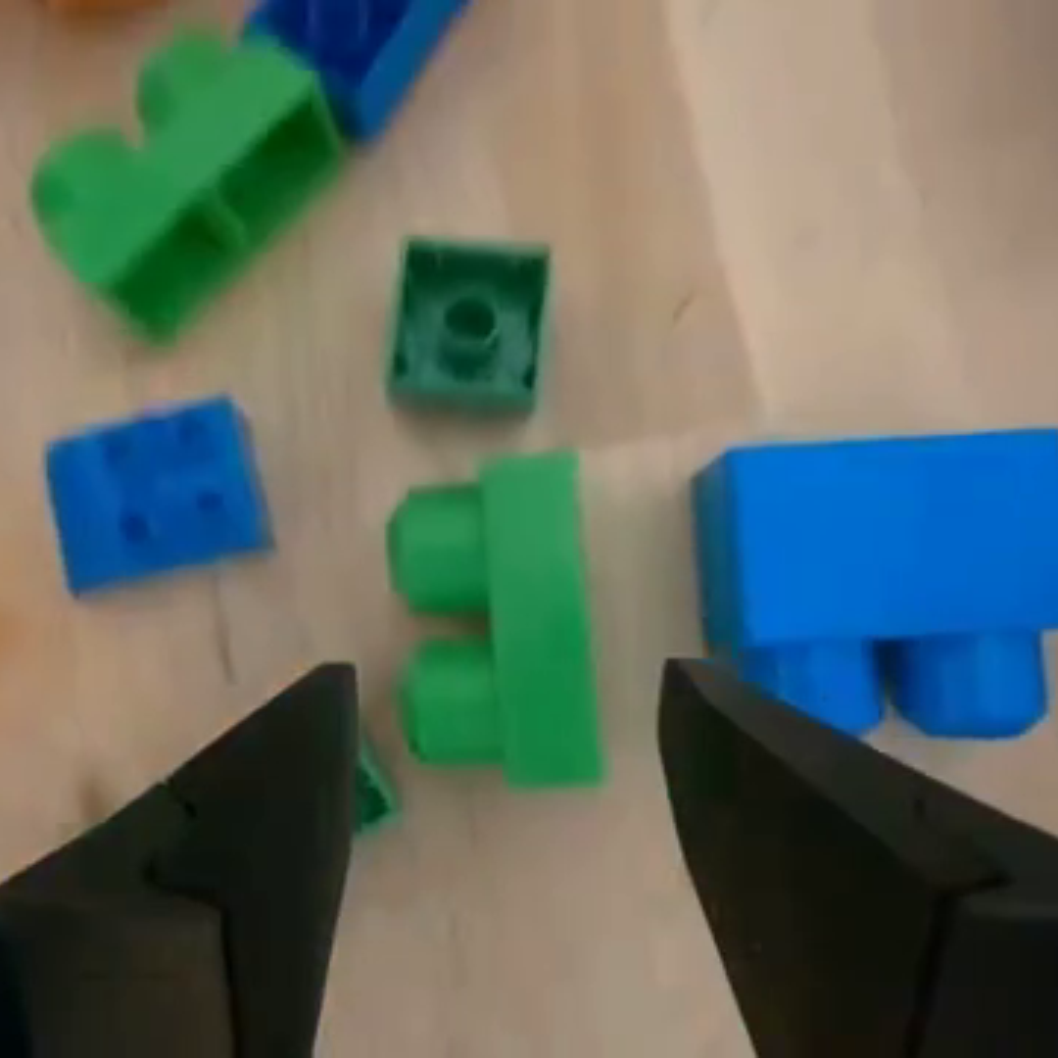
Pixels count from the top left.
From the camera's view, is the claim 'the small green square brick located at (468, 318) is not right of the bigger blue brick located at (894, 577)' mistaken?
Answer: no
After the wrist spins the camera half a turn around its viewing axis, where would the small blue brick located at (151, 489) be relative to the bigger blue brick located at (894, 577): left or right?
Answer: right
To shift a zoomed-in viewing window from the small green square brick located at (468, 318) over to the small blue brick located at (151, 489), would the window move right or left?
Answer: left
